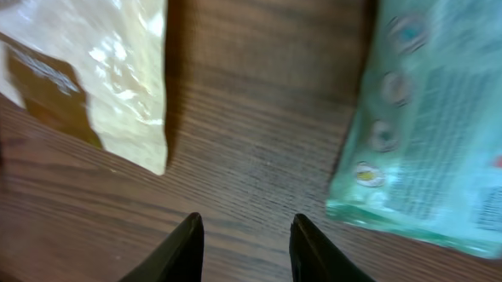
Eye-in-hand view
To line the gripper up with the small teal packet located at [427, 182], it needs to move 0.085 meters to the right.
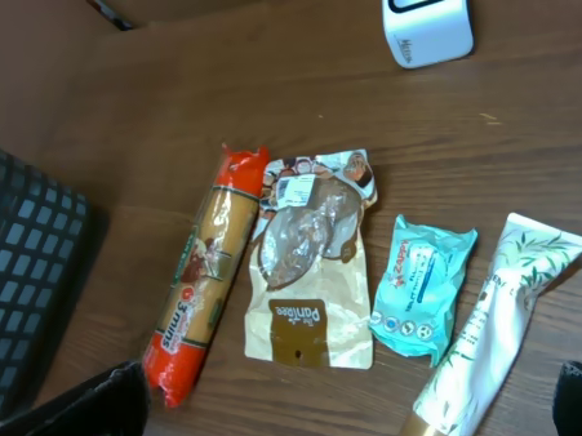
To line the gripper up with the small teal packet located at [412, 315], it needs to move 0.053 meters to the right.
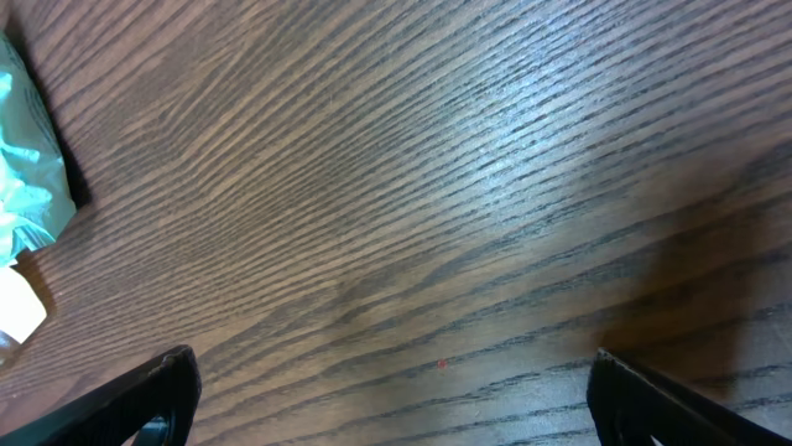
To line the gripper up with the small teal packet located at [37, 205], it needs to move 0.160 meters to the left.
